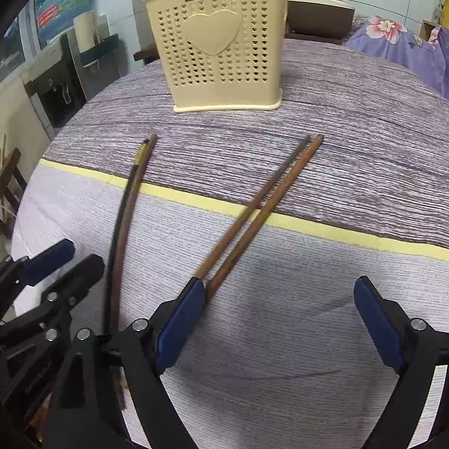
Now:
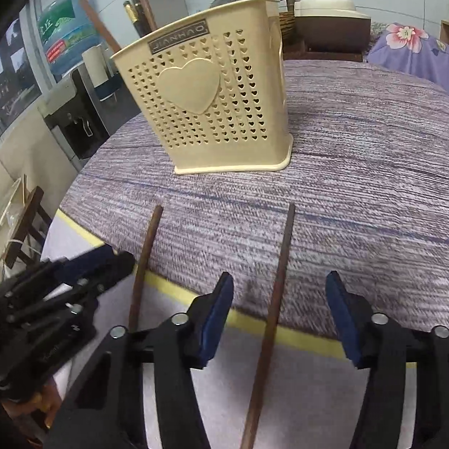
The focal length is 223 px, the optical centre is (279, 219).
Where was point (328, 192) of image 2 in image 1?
[315, 126]
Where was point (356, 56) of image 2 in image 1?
[336, 41]
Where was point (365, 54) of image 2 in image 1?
[345, 40]
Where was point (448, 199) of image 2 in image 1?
[413, 142]
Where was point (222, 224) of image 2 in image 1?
[224, 143]
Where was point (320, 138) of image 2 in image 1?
[305, 92]
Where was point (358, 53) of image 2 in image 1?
[338, 39]
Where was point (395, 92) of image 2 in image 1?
[370, 70]
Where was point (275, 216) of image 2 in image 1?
[271, 138]
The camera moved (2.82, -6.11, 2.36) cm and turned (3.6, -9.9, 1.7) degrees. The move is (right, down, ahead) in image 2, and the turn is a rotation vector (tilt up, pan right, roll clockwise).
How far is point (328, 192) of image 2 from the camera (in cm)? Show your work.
Match in image 1: (315, 126)
Lens distortion: too large to triangulate
Depth by eye ≈ 18.6 cm
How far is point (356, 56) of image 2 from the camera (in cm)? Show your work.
Match in image 1: (336, 41)
Lens distortion: too large to triangulate
Depth by eye ≈ 50.7 cm
